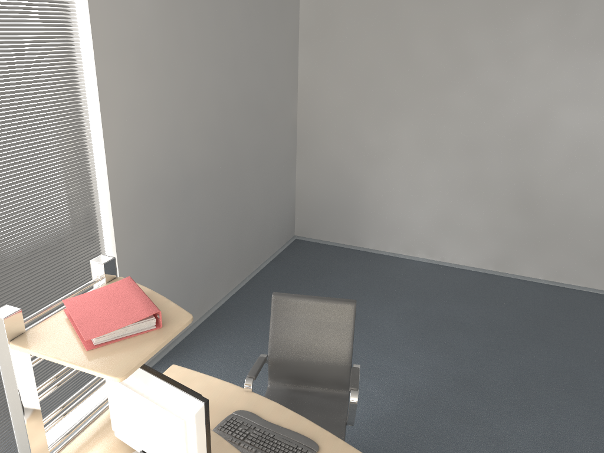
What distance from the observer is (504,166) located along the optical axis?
533cm

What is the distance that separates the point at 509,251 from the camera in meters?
5.59

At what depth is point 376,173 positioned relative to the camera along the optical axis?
5873mm

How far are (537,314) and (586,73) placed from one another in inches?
89.2

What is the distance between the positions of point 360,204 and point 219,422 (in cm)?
393

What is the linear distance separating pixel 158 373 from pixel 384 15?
4.53 meters

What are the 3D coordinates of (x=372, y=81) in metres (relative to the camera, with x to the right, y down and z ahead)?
(0.75, -1.54, 5.55)

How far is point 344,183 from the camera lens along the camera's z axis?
19.9 ft

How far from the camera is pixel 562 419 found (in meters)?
3.61

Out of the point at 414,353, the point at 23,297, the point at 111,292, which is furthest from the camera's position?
the point at 414,353

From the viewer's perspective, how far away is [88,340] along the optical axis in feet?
5.83

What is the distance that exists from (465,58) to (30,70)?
395 centimetres

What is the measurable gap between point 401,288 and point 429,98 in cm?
198

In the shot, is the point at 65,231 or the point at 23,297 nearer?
the point at 23,297

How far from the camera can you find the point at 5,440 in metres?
2.97

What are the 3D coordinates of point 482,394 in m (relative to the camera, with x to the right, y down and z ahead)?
(1.32, 1.23, 3.83)

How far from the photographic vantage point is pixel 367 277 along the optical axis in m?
5.56

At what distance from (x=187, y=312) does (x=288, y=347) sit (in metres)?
1.14

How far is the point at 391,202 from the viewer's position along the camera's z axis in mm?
5911

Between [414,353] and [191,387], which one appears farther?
[414,353]

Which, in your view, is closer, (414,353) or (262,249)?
(414,353)

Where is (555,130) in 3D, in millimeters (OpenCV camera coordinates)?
(2449, -924, 5045)

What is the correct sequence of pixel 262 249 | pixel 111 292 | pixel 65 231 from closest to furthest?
pixel 111 292 → pixel 65 231 → pixel 262 249
